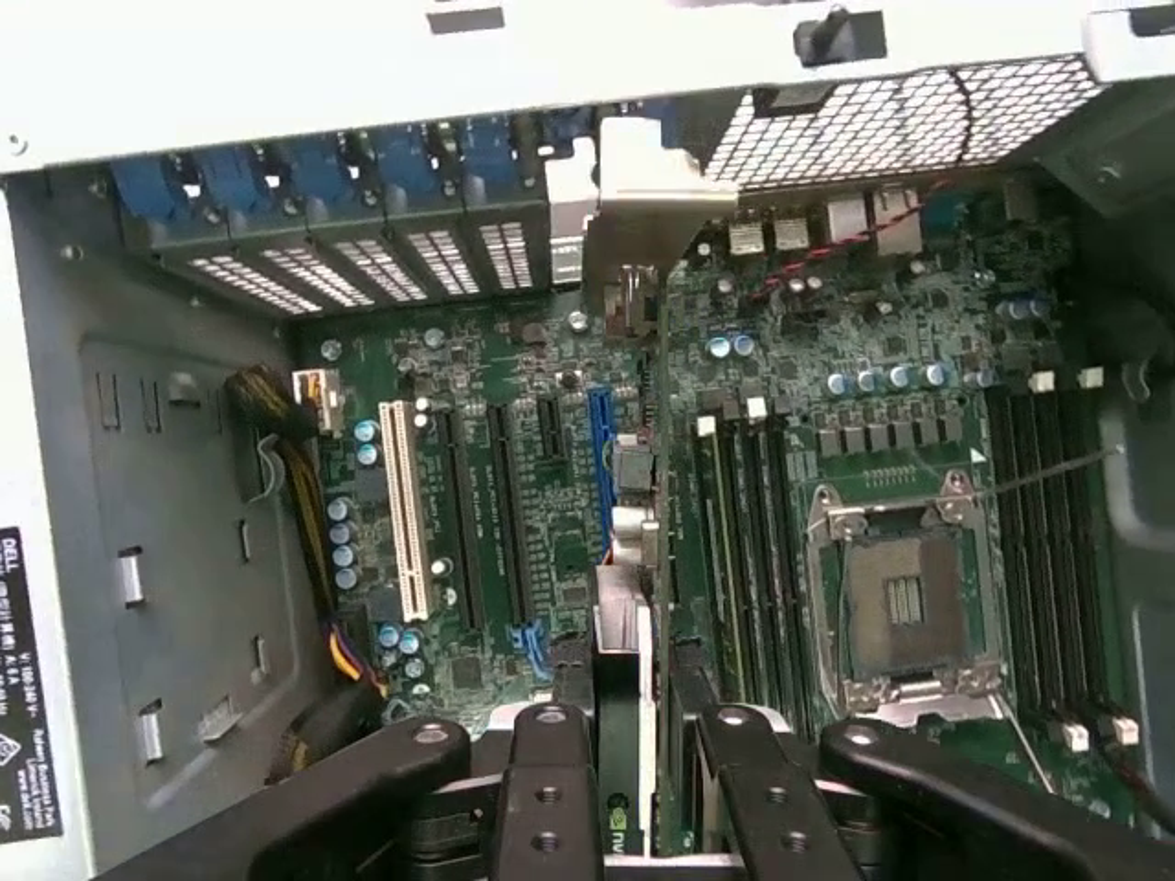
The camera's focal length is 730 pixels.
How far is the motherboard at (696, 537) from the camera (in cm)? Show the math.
Physical span ≈ 31.9 cm
Edges: (334, 568), (1102, 503)
Span in pixels = √((1102 - 334)² + (568 - 503)²) = 771 px
Distance from the camera = focal length · physical span / span in pixels = 730 · 31.9 / 771 = 30.2 cm
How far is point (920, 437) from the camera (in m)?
0.29
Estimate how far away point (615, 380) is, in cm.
29.5
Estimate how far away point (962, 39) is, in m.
0.15
